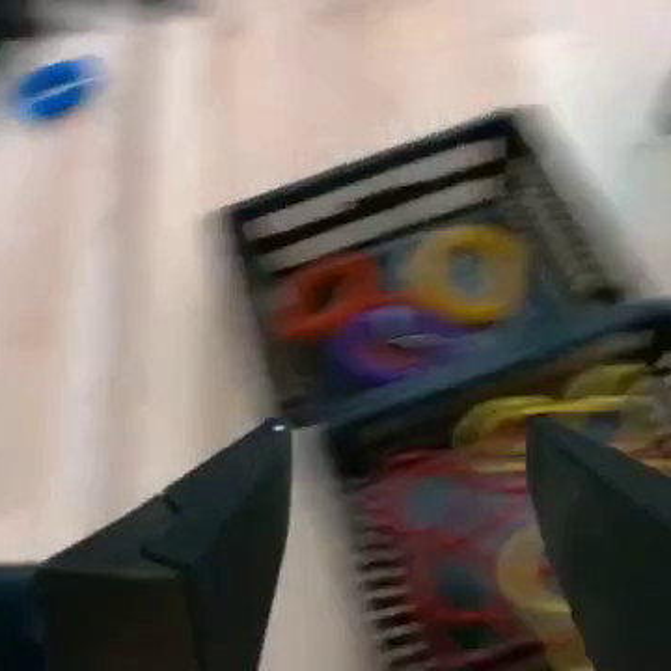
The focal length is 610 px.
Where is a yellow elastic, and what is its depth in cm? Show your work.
Position in the image: (472, 308)
Edges: (409, 274), (526, 274)
Apparent span = 526 - 409 = 117 px
True span ~ 5.7 cm
Distance = focal length * true span / apparent span = 610 * 5.7 / 117 = 29.7 cm
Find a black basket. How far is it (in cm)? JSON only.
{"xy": [461, 176], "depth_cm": 29.6}
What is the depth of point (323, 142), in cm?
35.6
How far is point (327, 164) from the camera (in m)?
0.35
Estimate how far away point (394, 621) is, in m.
0.23
